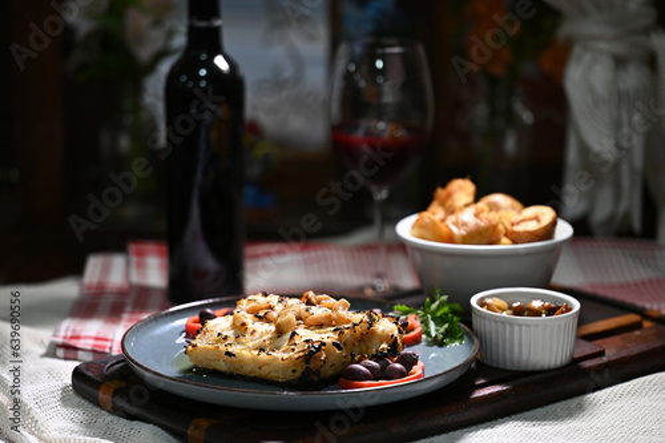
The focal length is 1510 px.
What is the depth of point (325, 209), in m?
1.864
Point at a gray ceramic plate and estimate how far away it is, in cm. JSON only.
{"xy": [218, 389], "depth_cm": 106.6}
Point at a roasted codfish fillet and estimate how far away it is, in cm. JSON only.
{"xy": [293, 339], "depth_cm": 110.1}
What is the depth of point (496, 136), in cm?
171.2
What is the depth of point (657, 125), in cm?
165.5
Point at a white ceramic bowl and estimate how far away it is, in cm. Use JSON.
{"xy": [482, 262], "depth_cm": 126.9}
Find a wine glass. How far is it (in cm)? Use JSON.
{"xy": [381, 120], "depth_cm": 140.4}
